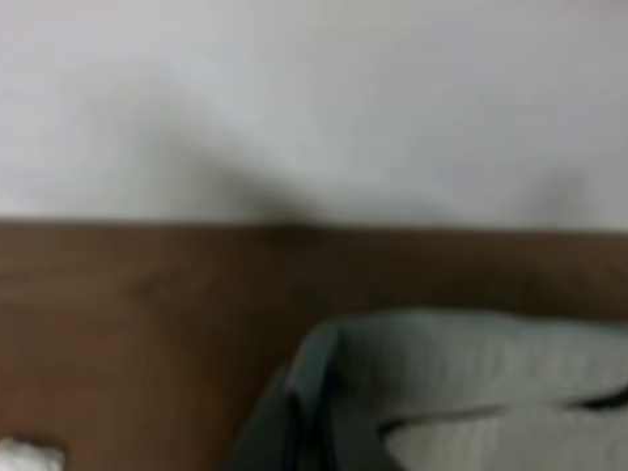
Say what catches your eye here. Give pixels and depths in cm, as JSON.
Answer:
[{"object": "white wall", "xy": [306, 106], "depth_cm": 43.4}]

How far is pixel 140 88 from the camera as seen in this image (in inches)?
15.60

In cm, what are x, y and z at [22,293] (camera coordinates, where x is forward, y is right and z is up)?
(48.0, -33.5, -6.7)

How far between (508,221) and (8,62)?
0.652 m

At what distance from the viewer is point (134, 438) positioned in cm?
42.4

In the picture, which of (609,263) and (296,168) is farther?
(609,263)

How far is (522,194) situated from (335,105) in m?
0.329

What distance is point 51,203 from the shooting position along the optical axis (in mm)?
517

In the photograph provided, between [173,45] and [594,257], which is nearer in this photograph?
[173,45]

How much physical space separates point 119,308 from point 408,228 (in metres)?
0.408

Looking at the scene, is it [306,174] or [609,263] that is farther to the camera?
[609,263]

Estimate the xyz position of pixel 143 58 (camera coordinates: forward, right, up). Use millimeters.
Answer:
(370, -151, 156)

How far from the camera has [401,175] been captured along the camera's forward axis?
1.776 feet

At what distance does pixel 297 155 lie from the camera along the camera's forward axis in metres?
0.491

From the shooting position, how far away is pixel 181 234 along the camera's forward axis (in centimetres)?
56.0

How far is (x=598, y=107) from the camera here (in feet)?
1.558

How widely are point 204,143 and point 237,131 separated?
0.039 metres

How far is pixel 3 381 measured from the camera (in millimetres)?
429
